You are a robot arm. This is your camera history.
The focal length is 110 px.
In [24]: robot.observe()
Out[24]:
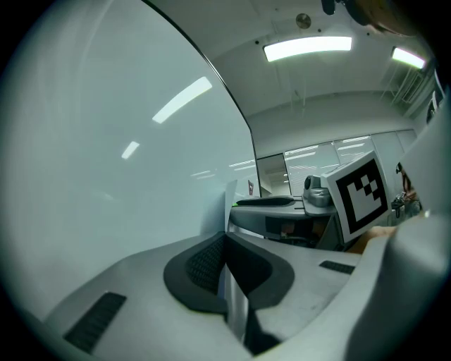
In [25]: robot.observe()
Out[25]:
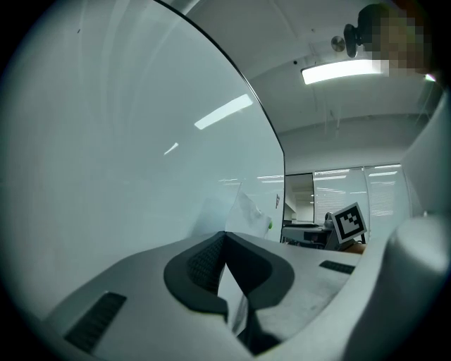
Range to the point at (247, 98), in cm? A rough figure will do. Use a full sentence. Looking through the camera, the point at (247, 98) is about 25 centimetres away.
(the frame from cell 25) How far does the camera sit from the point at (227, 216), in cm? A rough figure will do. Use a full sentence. The z-distance from the camera to the point at (227, 216) is 16 centimetres.
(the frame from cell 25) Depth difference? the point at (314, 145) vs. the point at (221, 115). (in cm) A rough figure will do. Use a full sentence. The depth of the point at (314, 145) exceeds that of the point at (221, 115) by 185 centimetres.
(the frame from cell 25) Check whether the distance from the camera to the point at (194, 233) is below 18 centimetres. yes
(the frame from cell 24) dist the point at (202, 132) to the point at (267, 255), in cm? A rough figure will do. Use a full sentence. The real-world distance between the point at (202, 132) and the point at (267, 255) is approximately 15 centimetres.
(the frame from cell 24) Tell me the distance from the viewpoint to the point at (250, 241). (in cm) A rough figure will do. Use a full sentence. From the lens, the point at (250, 241) is about 8 centimetres away.
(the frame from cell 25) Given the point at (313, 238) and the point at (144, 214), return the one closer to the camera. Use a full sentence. Between the point at (313, 238) and the point at (144, 214), the one more in the foreground is the point at (144, 214).
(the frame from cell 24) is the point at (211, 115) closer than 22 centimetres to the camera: yes
